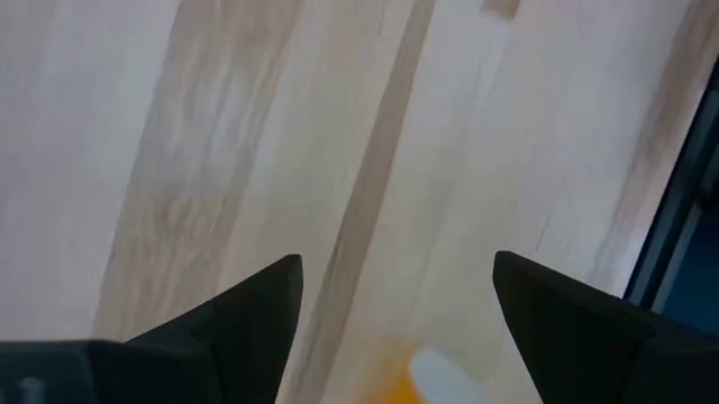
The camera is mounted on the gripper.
Give me the side offset to the orange medicine bottle @ (418, 379), measured from the fingertips. (Unit: m) Count right as positive. -> +0.016
Say whether I should move up or down, in my camera's view, to point at the orange medicine bottle @ (418, 379). -> down
How far in front of the tool tip does the orange medicine bottle @ (418, 379) sit along the tool axis, ignoring sideways offset? (Unit: m) -> 0.036
